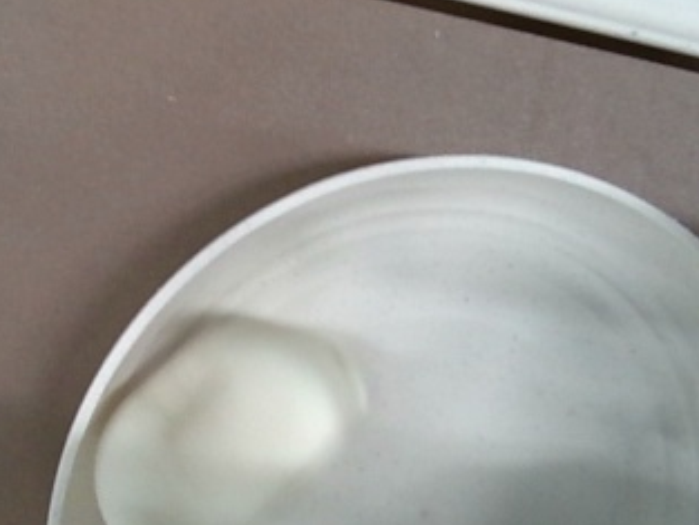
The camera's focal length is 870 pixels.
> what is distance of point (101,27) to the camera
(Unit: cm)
I'd say 20.7 centimeters.
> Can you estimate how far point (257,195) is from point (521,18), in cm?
They're about 8.2 centimeters apart.
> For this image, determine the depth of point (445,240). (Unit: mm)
The camera is 225 millimeters from point (445,240).
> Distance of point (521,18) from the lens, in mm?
Roughly 229 millimeters.
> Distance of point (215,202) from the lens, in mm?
I'd say 219 millimeters.
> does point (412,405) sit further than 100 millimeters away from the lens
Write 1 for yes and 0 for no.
1
